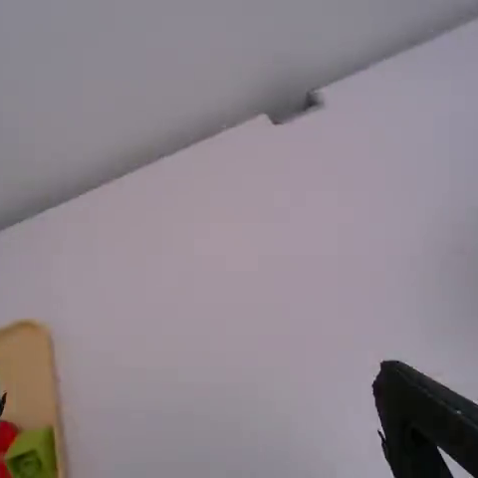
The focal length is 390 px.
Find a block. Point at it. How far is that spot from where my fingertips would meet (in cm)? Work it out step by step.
Where the fingertips would meet: at (188, 383), depth ≈ 9.5 cm
Block: at (31, 457), depth ≈ 32.1 cm
Ahead = object depth - fingertip depth = 32.1 - 9.5 = 22.6 cm
Right of the fingertips ≈ -13.0 cm
Down from the fingertips ≈ 14.4 cm
Distance = √(ahead² + right² + down²) = √(22.6² + (-13.0)² + 14.4²) = 29.8 cm
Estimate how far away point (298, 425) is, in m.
0.30
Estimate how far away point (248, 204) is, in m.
0.42
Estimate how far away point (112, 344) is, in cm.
38.2
